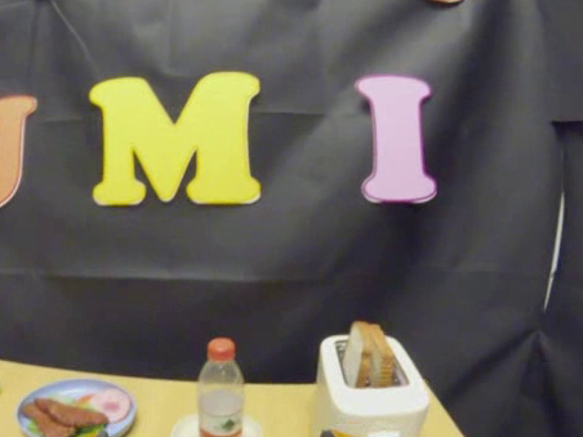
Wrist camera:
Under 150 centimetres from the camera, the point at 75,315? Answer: Yes
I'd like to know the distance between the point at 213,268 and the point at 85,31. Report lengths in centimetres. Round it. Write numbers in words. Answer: Sixty-seven centimetres
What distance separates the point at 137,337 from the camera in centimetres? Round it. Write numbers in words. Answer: Eighty-one centimetres
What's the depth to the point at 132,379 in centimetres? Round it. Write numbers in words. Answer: Seventy-one centimetres
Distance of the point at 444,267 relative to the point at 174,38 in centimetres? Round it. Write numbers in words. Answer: Seventy-nine centimetres
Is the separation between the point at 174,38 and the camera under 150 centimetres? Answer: Yes
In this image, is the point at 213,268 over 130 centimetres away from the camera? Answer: No
